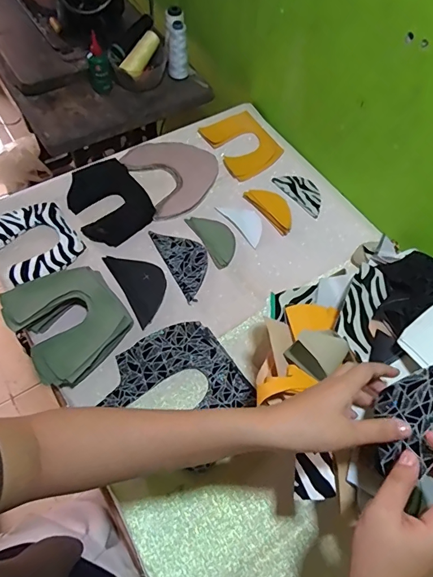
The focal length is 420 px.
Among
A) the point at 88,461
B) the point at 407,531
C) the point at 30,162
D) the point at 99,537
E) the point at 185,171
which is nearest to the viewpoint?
the point at 407,531

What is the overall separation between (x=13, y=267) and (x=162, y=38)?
23.73 inches

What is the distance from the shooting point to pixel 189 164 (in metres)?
0.799

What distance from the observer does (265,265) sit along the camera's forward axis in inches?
27.47

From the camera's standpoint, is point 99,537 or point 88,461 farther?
point 99,537

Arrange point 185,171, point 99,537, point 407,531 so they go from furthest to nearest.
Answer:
point 185,171, point 99,537, point 407,531

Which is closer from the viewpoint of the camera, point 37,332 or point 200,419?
point 200,419

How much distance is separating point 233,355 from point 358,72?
0.476m

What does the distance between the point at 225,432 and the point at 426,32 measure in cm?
55.0

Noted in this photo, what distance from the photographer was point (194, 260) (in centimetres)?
69.9

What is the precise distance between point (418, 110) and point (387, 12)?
0.445 feet

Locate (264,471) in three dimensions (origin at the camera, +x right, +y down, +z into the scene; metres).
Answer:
(0.063, 0.237, 0.540)

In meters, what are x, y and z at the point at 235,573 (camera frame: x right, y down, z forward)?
(0.022, 0.335, 0.489)

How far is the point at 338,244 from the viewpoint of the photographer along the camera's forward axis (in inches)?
28.87

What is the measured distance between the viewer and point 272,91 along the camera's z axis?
825mm

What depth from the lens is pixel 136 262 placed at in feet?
2.267

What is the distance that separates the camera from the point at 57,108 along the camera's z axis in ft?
2.831

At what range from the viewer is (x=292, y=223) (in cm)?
74.9

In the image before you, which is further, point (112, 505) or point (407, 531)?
point (112, 505)

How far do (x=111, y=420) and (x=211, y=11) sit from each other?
884mm

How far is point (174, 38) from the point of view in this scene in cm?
85.8

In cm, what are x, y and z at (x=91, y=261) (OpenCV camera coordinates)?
(-20.7, -4.5, 69.0)

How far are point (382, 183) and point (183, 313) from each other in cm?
40.1
